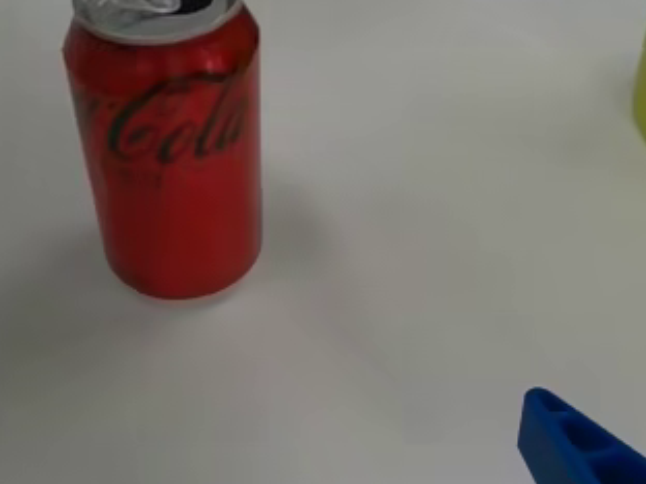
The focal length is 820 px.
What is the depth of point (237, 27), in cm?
26.0
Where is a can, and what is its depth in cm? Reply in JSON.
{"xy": [166, 127], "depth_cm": 26.0}
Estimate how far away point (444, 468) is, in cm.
27.0
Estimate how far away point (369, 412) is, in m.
0.29
